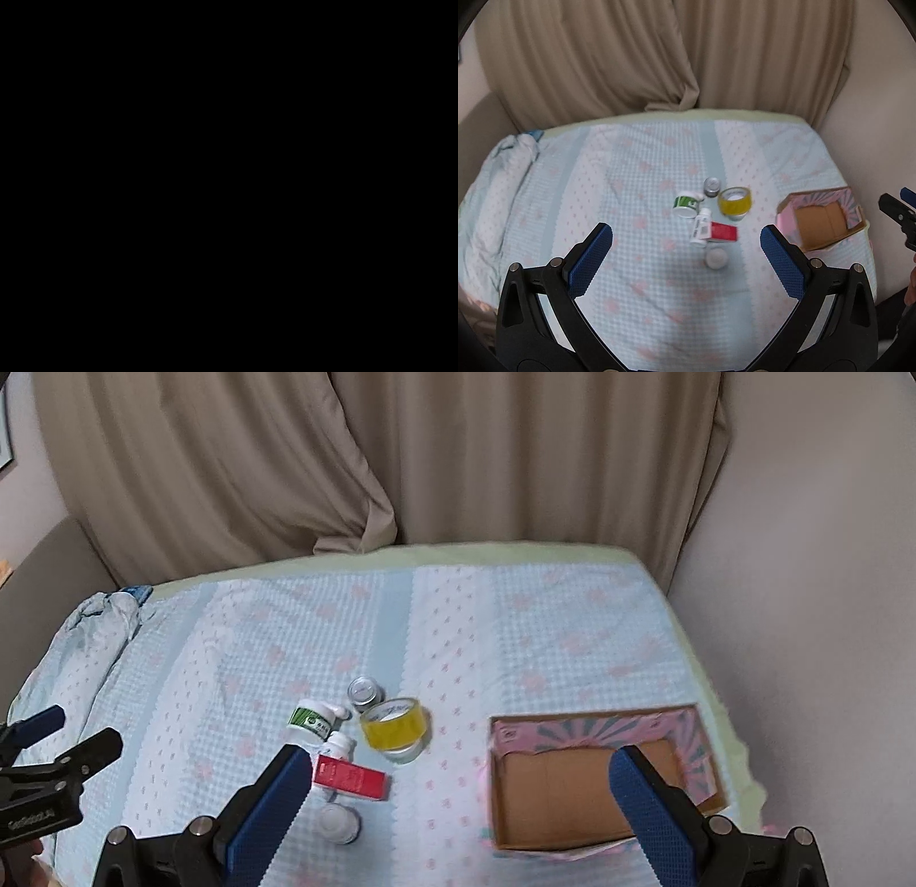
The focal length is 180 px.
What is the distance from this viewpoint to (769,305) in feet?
1.229

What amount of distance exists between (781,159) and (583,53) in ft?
3.203

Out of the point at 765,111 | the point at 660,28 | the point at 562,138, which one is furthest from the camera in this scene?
the point at 765,111

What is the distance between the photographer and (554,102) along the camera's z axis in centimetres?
67.3

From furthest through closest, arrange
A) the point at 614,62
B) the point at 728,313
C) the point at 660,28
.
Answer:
1. the point at 614,62
2. the point at 660,28
3. the point at 728,313

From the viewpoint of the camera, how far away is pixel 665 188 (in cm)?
60.5

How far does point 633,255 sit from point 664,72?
697 mm

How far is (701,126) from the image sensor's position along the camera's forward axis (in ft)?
2.565

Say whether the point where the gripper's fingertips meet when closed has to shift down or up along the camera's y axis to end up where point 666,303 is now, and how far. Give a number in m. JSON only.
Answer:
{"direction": "down", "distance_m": 0.308}

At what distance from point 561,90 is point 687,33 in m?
0.637

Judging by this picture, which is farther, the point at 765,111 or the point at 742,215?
the point at 765,111

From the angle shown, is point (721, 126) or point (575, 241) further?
point (721, 126)

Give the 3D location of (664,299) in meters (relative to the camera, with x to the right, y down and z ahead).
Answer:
(-0.065, 0.334, 0.398)

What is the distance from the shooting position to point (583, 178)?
0.617 metres

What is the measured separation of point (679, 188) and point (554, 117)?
0.841m

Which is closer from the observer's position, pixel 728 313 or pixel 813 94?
pixel 728 313

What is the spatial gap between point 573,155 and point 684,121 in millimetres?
543

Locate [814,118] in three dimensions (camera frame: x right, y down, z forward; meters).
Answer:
(0.799, -0.376, 0.860)

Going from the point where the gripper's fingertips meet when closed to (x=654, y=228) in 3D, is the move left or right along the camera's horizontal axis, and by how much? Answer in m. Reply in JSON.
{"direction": "left", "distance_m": 0.102}

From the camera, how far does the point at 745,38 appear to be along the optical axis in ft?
1.867

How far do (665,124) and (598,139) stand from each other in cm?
32.4

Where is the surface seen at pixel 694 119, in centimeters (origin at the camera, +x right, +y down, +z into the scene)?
(3.5, -27.8, 81.4)

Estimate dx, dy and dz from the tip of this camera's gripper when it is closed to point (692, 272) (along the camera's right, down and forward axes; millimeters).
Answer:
(13, 231, 318)

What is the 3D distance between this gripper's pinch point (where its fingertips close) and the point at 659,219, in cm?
43.2

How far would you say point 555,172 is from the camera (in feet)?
2.073

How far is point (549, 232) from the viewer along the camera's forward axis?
18.91 inches

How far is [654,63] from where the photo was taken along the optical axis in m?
0.605
